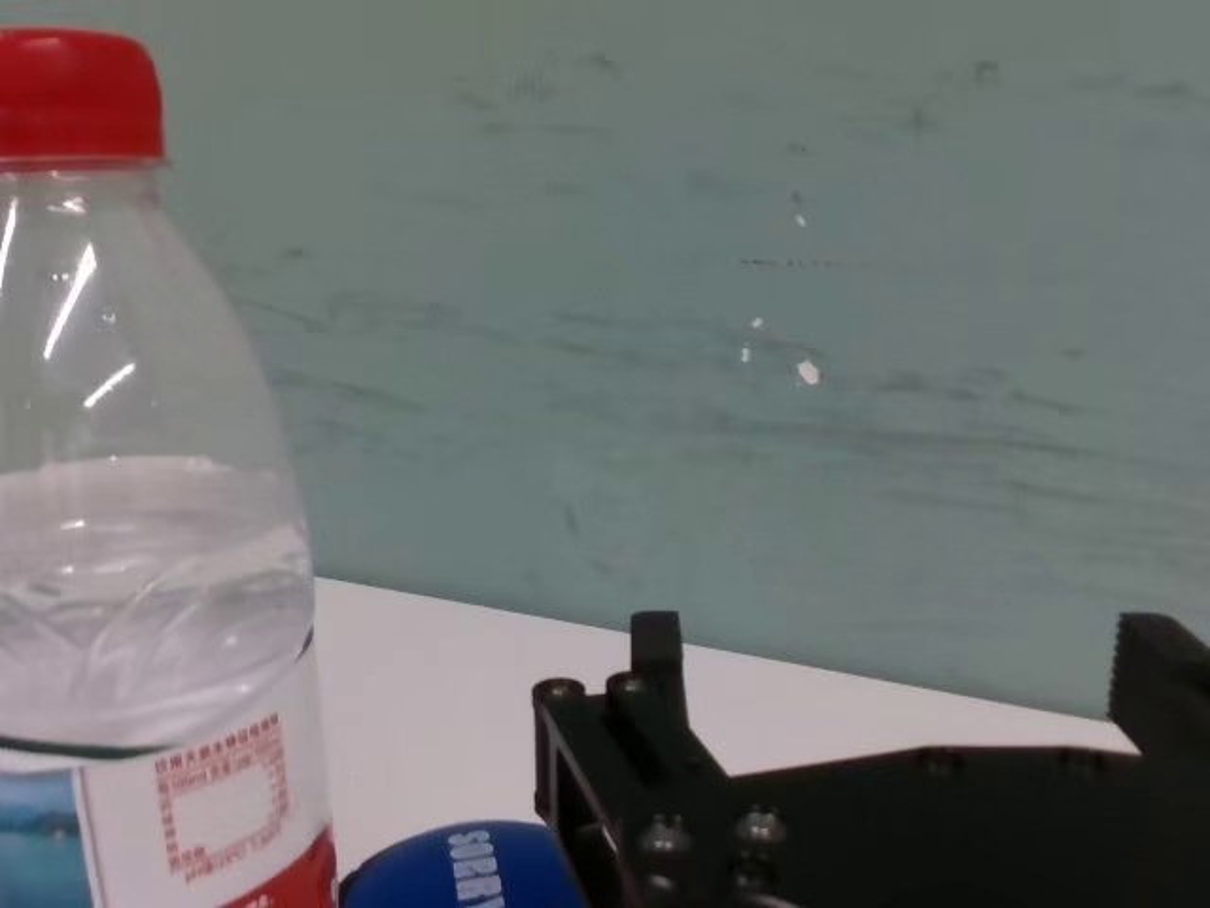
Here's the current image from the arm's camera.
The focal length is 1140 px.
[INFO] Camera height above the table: 22.1 cm.
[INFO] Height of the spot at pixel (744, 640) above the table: 0.0 cm.
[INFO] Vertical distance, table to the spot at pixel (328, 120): 21.9 cm.
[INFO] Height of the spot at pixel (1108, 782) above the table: 15.4 cm.
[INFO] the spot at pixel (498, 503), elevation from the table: 5.0 cm.
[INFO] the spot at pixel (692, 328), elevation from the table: 13.7 cm.
